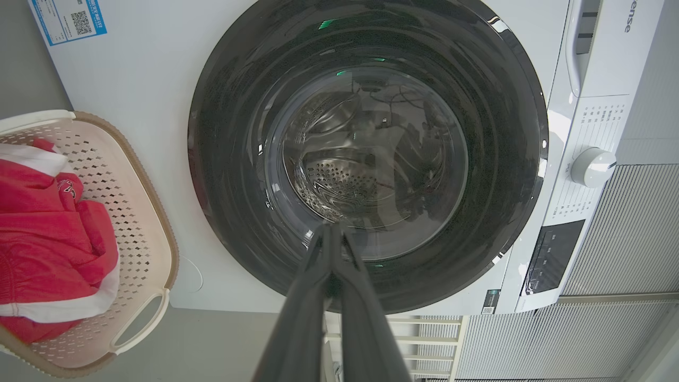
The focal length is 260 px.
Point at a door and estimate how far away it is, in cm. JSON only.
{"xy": [233, 159], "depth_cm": 35.0}
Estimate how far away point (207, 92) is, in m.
0.309
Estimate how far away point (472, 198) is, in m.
0.354
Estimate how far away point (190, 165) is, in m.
0.353
